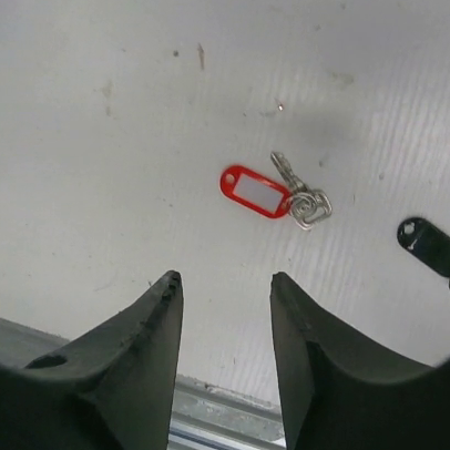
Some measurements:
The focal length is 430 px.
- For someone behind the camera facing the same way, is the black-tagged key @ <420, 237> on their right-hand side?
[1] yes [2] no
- [1] yes
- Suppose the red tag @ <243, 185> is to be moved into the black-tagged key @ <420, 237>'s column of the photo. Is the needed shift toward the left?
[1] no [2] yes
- [1] no
